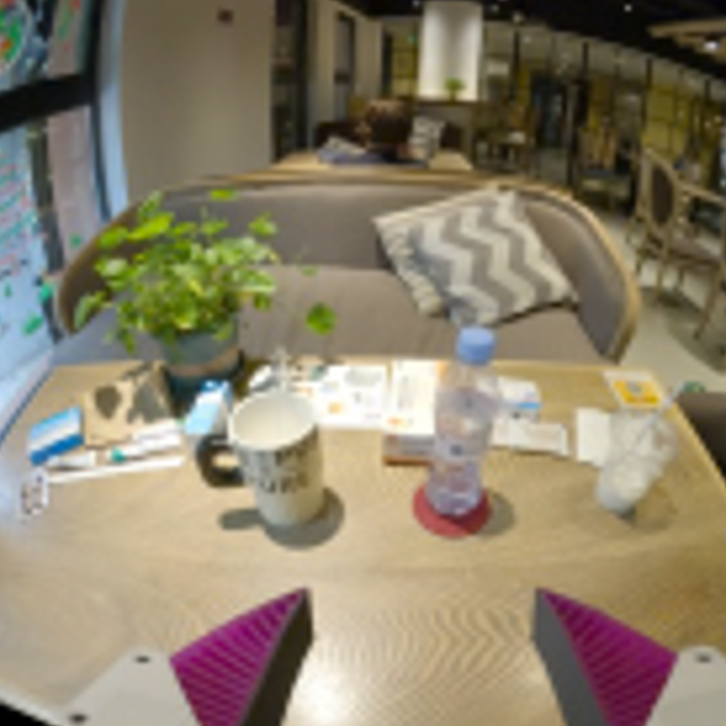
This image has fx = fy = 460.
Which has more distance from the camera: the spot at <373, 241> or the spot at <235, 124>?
spot at <235, 124>

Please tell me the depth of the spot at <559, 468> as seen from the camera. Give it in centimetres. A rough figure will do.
55

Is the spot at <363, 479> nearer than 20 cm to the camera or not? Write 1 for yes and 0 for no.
0

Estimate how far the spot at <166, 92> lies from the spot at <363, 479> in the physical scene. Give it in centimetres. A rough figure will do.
217

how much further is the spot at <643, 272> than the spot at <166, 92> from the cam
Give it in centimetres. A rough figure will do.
141

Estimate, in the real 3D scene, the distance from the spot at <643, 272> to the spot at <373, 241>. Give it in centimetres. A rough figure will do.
276

